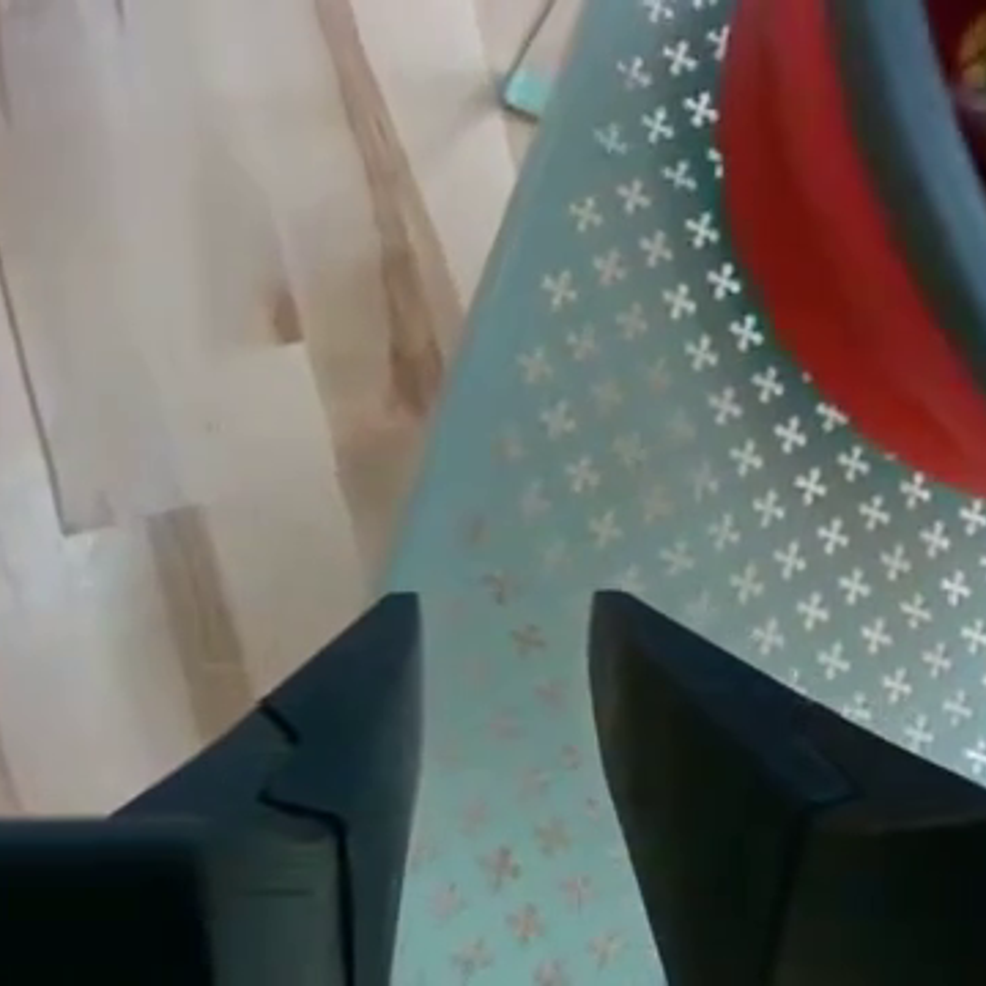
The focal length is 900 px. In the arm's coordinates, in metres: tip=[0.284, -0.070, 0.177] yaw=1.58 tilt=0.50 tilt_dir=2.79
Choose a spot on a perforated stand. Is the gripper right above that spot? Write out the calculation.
Perforated stand: at (669, 573)
Spot straight below the gripper: (444, 622)
Offset right in the image ≈ 0.045 m
Offset up in the image ≈ 0.010 m
Image right, in the arm's axes = (cos(yaw), sin(yaw)) = (cos(1.58), sin(1.58)) = (-0.009, 1.000)
Image up, in the arm's axes = (-sin(yaw), cos(yaw)) = (-1.000, -0.009)
Move = offset right * image right + offset up * image up = 0.045 * (-0.009, 1.000) + 0.010 * (-1.000, -0.009) = (-0.010, 0.045) m
Target = tip + move = (0.284, -0.070) + (-0.010, 0.045) = (0.274, -0.025) m
Distance to move = sqrt((-0.010)^2 + 0.045^2) = 0.046 m
Lined up (within 0.02 m)? 0.046 >= 0.02, so no
